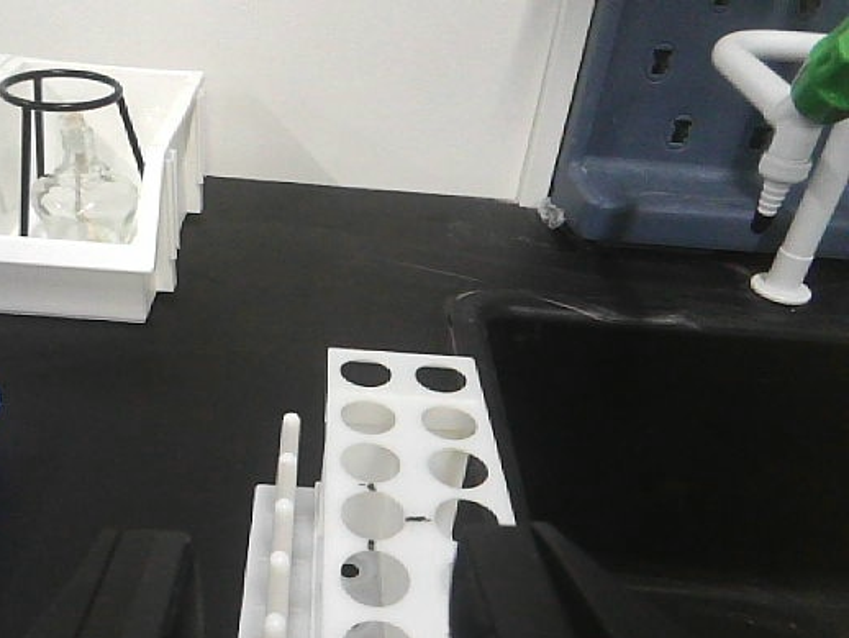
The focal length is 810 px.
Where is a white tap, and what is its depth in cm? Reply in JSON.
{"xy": [784, 164], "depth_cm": 43.1}
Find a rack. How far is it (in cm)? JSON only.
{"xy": [394, 494], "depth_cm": 29.8}
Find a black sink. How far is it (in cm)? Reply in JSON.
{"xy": [653, 427], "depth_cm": 64.8}
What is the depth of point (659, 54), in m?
0.666
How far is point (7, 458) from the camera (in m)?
0.439
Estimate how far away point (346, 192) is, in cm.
76.3
